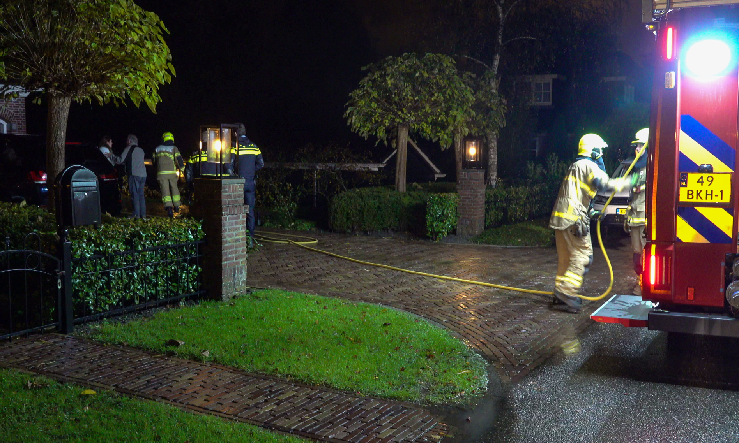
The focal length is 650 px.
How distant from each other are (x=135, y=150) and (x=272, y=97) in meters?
19.6

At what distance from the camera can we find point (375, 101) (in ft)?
46.9

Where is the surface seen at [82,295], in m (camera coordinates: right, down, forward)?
(-2.82, 0.73, 6.40)

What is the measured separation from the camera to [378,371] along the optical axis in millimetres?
5375

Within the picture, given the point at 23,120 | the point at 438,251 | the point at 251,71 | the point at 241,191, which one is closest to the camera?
the point at 241,191

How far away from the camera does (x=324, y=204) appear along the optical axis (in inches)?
658

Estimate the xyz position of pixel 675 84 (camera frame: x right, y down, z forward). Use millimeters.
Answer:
(2377, -1068, 5092)

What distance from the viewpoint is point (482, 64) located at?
20476 mm

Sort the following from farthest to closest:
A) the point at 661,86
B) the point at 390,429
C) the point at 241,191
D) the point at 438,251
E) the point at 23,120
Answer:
the point at 23,120
the point at 438,251
the point at 241,191
the point at 661,86
the point at 390,429

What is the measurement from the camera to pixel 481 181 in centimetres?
1353

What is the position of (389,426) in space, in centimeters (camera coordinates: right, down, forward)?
(14, 137, 438)

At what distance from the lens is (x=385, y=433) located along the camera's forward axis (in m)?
4.27

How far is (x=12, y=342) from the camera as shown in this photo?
19.1 feet

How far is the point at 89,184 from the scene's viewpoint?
6.25 meters

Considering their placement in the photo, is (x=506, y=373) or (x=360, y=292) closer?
(x=506, y=373)

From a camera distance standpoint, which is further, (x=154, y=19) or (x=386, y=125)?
(x=386, y=125)

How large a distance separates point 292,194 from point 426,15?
7621 mm

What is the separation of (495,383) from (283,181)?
39.0 ft

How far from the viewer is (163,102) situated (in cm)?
3153

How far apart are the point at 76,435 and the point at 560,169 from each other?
1905 cm

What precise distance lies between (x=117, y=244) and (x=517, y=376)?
415 centimetres

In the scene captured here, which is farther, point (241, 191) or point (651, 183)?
point (241, 191)

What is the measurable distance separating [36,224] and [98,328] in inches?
58.1
